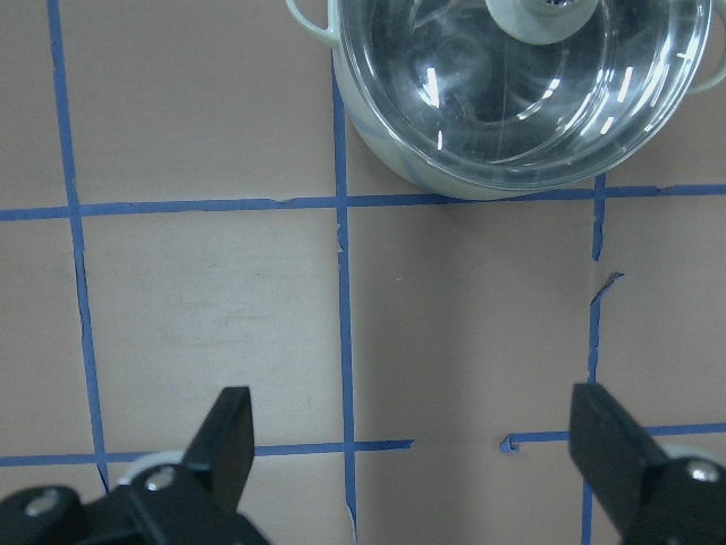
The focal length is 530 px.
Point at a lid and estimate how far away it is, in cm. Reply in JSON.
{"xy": [505, 112], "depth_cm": 41.2}
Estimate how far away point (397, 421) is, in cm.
49.9
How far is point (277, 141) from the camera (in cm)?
47.4
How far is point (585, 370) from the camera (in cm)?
50.3
